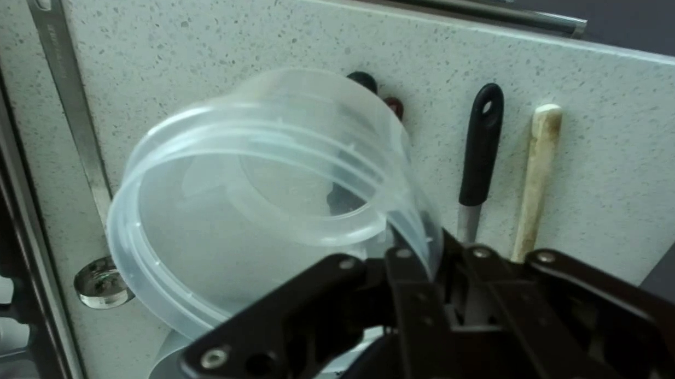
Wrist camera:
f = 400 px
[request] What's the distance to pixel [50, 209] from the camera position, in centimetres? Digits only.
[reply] 36.2
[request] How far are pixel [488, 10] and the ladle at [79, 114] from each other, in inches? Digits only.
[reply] 13.1
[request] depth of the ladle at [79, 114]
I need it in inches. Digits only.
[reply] 12.3
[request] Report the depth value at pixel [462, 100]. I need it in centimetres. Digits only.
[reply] 33.3
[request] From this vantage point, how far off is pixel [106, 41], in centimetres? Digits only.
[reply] 28.7
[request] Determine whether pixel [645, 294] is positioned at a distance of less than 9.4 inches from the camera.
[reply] Yes
